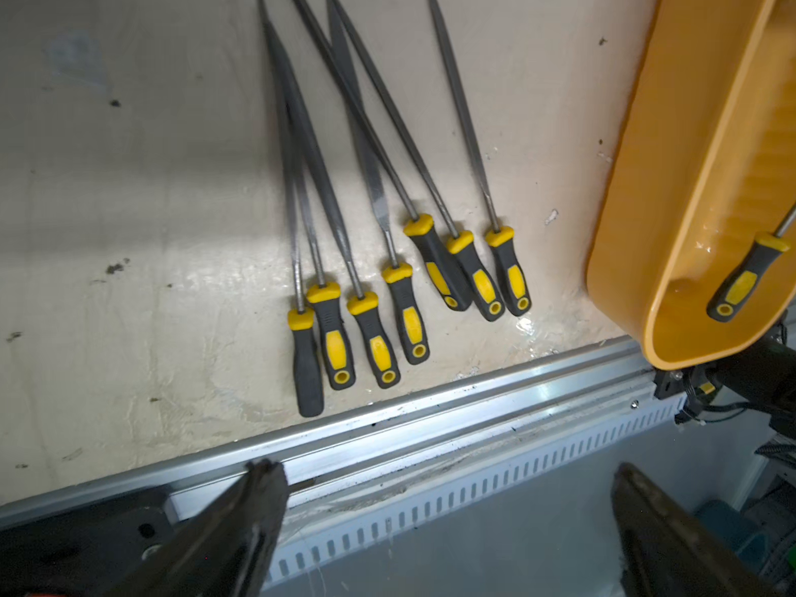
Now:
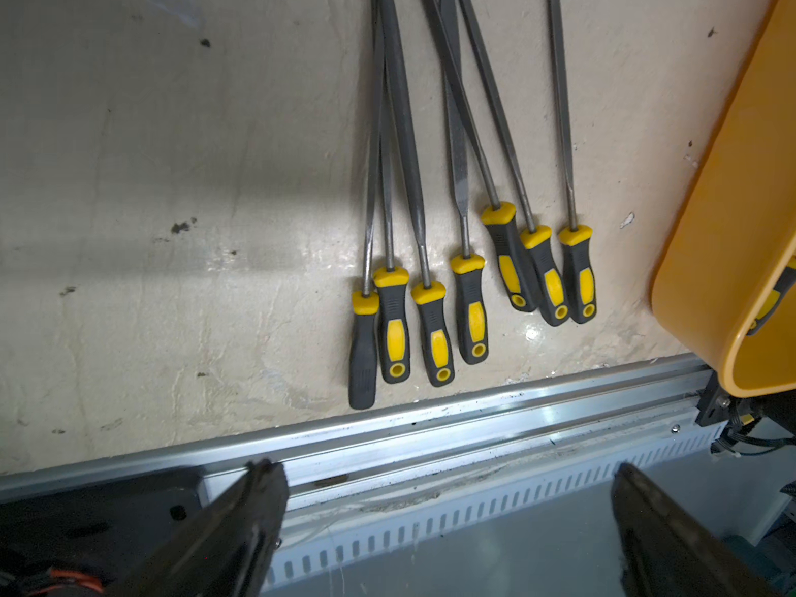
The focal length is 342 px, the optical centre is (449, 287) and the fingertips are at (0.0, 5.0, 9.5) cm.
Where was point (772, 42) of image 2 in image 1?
[657, 45]
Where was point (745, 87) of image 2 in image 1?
[642, 86]
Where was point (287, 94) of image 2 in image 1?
[199, 139]
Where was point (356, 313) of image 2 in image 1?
[293, 329]
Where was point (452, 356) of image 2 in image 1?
[395, 359]
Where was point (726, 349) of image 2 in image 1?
[643, 328]
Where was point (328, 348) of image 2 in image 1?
[275, 363]
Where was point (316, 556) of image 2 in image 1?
[292, 559]
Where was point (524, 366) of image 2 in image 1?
[473, 360]
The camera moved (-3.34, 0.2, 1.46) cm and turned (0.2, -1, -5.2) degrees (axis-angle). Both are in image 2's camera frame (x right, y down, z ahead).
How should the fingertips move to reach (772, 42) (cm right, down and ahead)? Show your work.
Match in image 1: (657, 45)
Lens distortion: small
Without the rotation = (657, 45) rotated by (-0.2, 1, 5.2) degrees = (686, 64)
Parallax in x = 686 − 772 = -86 px
Pixels from centre = 686 − 449 = 237 px
Depth = (focal length × move right − pixels from centre × move ahead) / parallax = (342 × (-3.34) − 237 × 1.46) / (-86) = (-1142.28 − 346.02) / (-86) = -1488.3 / (-86) = 17.3 cm
Right of the camera ≈ 16.5 cm
Down from the camera ≈ -11.6 cm
From the fingertips = (right, down, depth) − fingertips = (16.5, -11.6, 17.3) − (0.0, 5.0, 9.5) = (16.5, -16.6, 7.8) cm
Between the fingers? no
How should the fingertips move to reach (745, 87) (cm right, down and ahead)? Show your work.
Match in image 1: (642, 86)
Lens distortion: small
Without the rotation = (642, 86) rotated by (-0.2, 1, 5.2) degrees = (667, 104)
Parallax in x = 667 − 745 = -78 px
Pixels from centre = 667 − 449 = 218 px
Depth = (focal length × move right − pixels from centre × move ahead) / parallax = (342 × (-3.34) − 218 × 1.46) / (-78) = (-1142.28 − 318.28) / (-78) = -1460.56 / (-78) = 18.7 cm
Right of the camera ≈ 16.3 cm
Down from the camera ≈ -10.2 cm
From the fingertips = (right, down, depth) − fingertips = (16.3, -10.2, 18.7) − (0.0, 5.0, 9.5) = (16.3, -15.2, 9.2) cm
Between the fingers? no
